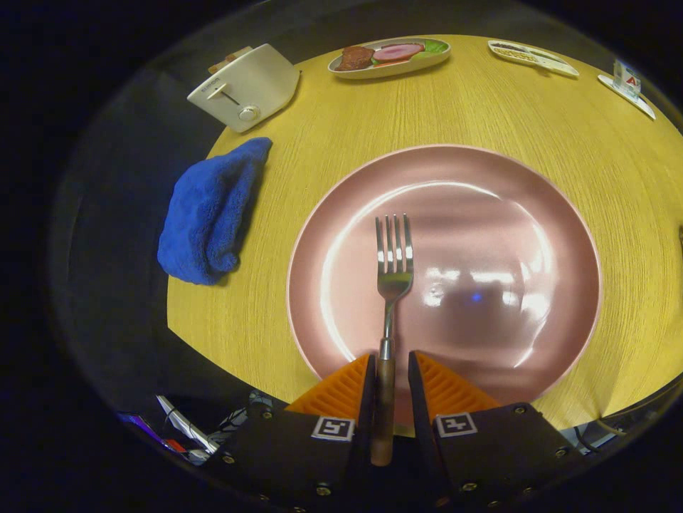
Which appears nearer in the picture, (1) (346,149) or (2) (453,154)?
(2) (453,154)

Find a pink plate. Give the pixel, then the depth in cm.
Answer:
(499, 214), 11.6 cm

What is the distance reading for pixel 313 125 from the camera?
23.5cm

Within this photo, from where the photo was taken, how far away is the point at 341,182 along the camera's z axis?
5.62 inches

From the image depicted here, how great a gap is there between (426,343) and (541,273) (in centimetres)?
8.5

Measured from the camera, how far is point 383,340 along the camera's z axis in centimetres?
12.6

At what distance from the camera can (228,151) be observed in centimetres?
32.6

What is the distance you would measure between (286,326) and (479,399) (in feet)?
0.482

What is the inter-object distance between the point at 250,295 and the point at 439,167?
19.2cm

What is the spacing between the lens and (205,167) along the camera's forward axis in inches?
7.70

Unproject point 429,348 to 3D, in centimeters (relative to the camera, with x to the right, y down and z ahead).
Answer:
(5.0, 6.3, 12.1)

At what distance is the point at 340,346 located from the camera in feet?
0.469

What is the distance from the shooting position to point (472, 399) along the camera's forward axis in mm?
70

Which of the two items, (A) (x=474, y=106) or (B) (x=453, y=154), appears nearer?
(B) (x=453, y=154)

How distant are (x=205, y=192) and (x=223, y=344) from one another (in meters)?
0.172

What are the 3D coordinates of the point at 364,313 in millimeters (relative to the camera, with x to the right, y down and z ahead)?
(14, 41, 142)

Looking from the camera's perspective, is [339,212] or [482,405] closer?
[482,405]

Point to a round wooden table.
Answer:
(570, 142)

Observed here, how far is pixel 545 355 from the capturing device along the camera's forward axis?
0.081 metres
